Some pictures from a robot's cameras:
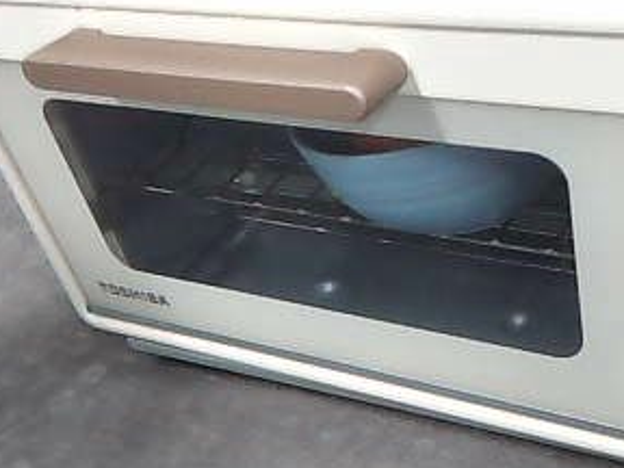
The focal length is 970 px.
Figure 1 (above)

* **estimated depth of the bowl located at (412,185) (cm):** 34.1
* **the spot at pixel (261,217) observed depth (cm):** 51.9
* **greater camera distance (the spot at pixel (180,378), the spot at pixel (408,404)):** spot at pixel (180,378)
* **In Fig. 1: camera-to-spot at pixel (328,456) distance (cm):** 42.4
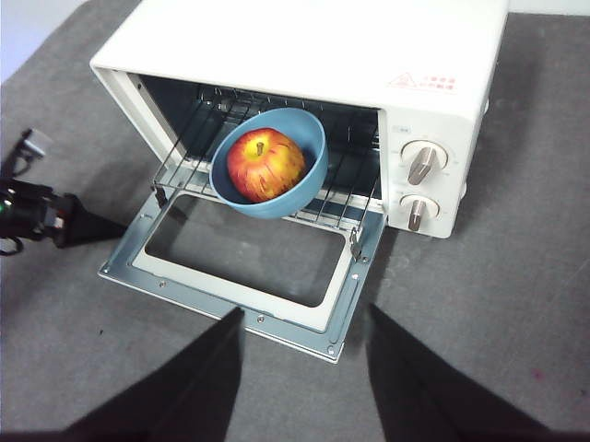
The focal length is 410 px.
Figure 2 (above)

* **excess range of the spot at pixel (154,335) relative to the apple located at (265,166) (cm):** 8.1
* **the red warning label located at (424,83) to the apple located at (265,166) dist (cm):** 15.5
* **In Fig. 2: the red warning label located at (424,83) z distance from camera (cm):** 30.6
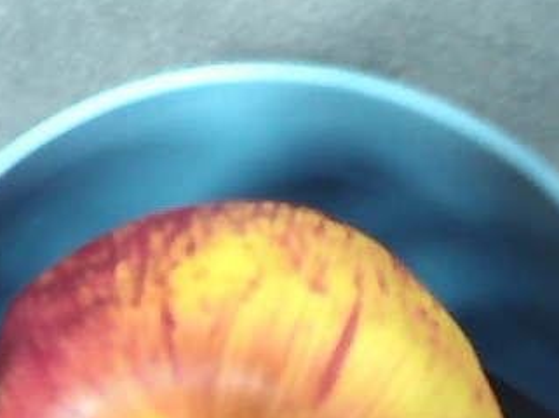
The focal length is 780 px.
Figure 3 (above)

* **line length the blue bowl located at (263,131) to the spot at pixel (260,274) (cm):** 5.4
